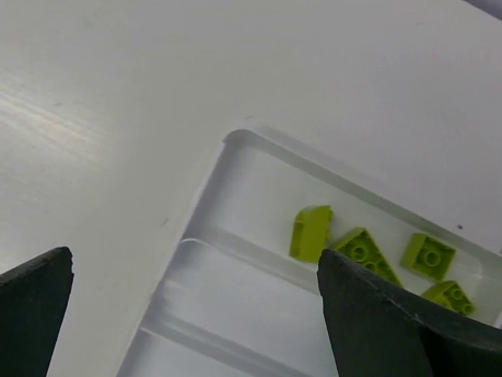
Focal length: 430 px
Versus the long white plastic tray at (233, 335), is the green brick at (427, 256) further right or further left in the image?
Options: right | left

right

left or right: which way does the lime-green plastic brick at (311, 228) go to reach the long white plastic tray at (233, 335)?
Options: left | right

left

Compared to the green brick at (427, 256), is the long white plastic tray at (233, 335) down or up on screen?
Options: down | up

down

